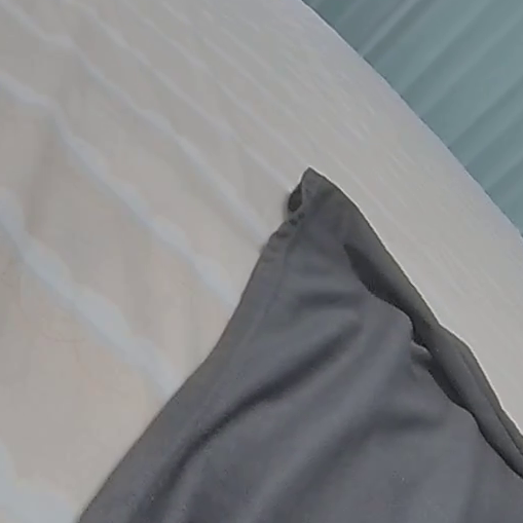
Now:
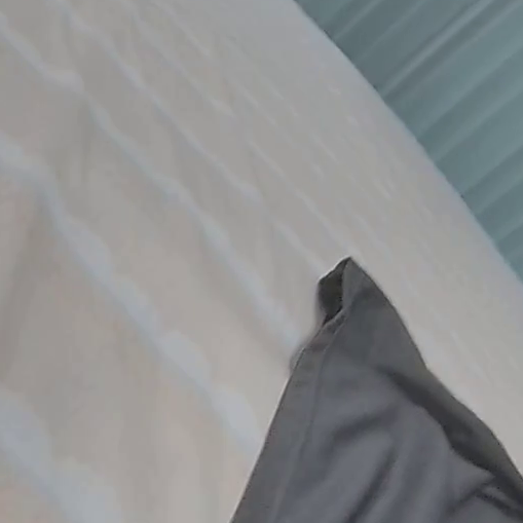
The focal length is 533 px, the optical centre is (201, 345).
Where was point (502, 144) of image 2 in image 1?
[485, 92]
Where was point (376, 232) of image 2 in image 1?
[349, 167]
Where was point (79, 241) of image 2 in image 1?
[83, 153]
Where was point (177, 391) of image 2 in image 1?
[165, 256]
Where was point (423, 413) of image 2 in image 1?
[388, 298]
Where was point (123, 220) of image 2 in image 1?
[116, 140]
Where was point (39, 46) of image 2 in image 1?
[38, 18]
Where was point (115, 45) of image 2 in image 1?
[100, 15]
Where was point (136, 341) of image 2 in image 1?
[130, 221]
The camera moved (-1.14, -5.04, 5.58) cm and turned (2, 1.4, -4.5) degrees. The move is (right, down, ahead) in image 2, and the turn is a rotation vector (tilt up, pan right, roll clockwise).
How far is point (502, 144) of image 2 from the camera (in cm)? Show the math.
Same point in image 1: (485, 92)
Lens distortion: too large to triangulate
Depth by eye ~ 132.9 cm
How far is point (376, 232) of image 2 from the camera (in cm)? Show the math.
Same point in image 1: (349, 167)
Lens distortion: too large to triangulate
Depth by eye ~ 45.1 cm
